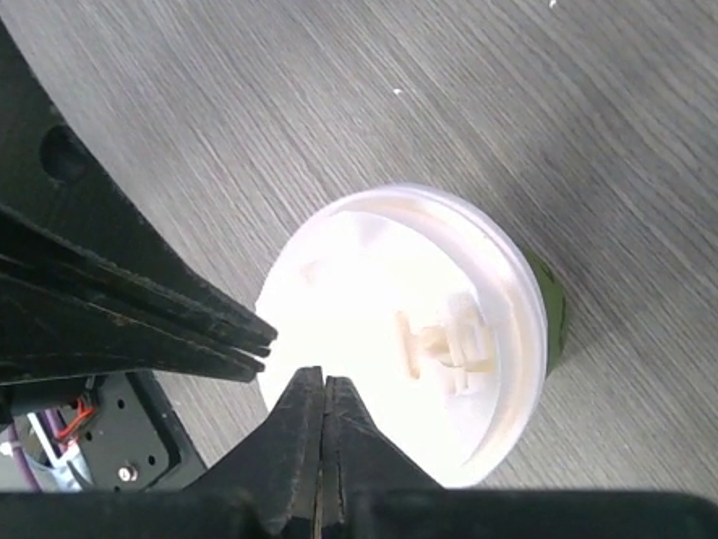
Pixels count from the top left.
**From this vantage point, how far off is the point at 454,115?**
The point at 454,115 sits about 28.3 centimetres away.

**The point at 545,267 and the point at 464,23: distance?**
Straight line: 11.0 centimetres.

**Is the point at 688,366 less than 52 centimetres out from the lens?**
yes

**How far is the point at 545,267 from me, looking through this camera?**
Depth: 26.4 centimetres.

**Please give distance of the point at 608,470 from the point at 683,238.**
Just about 9.5 centimetres.

**what is distance between the point at 688,366 and the point at 454,115**
About 13.9 centimetres.

